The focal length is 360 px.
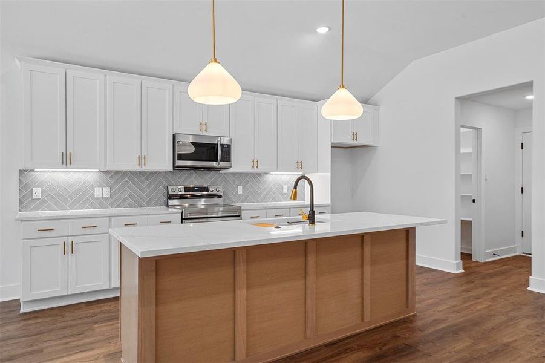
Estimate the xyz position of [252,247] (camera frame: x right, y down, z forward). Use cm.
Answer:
(-13, 44, 239)

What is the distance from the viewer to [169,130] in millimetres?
4355

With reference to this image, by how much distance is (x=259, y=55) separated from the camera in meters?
4.52

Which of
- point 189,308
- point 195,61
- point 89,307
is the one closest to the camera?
point 189,308

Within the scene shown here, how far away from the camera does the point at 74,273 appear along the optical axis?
143 inches

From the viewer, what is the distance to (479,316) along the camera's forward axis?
3.34 meters

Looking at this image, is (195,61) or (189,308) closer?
(189,308)

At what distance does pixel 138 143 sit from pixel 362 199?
153 inches

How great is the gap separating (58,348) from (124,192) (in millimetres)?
2062

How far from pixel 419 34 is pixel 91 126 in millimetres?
4055

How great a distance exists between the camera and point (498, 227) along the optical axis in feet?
19.4

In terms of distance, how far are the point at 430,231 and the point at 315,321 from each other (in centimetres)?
326

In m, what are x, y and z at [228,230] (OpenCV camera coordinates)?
(-0.30, 0.34, 2.50)

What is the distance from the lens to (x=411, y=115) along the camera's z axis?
5.48m

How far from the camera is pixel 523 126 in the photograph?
6109 mm

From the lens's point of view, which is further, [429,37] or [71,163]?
[429,37]

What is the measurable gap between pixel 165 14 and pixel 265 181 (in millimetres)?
2717

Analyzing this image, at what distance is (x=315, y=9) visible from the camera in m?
3.82

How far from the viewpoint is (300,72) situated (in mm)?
5027

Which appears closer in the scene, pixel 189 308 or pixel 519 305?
pixel 189 308

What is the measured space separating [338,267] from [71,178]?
10.4 feet

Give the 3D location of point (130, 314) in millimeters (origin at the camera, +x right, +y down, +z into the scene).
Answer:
(-864, 811, 2207)

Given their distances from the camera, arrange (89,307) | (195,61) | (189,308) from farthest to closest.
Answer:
(195,61) > (89,307) > (189,308)
